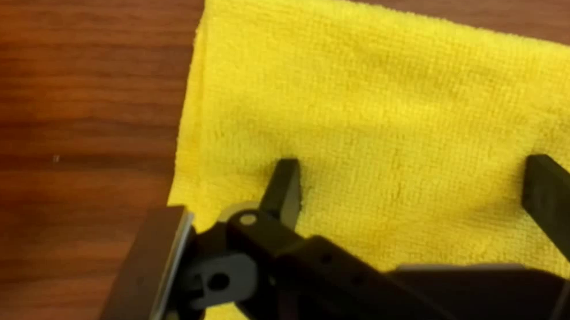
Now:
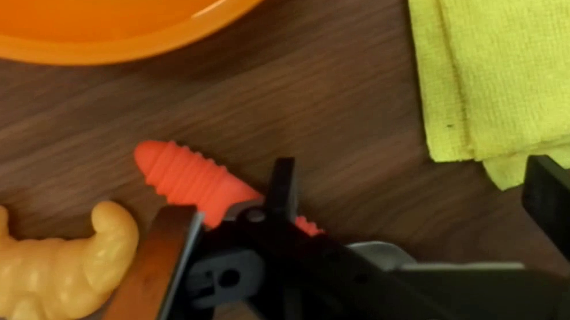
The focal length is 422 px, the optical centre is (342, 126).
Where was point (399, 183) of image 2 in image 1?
out of view
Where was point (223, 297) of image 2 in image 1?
on the gripper
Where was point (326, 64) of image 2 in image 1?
out of view
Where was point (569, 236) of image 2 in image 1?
on the gripper
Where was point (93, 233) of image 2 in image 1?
out of view
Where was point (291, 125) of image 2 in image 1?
out of view
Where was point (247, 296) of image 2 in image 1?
on the gripper
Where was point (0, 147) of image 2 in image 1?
out of view
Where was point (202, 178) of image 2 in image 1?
out of view
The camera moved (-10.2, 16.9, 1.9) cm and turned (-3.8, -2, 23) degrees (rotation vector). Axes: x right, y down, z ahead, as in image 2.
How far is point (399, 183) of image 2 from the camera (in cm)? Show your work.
In image 1: out of view, so can't triangulate
Depth by eye: about 17.5 cm
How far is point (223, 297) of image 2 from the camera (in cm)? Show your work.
In image 1: it moves with the camera, so can't triangulate
Depth by eye: about 11.4 cm
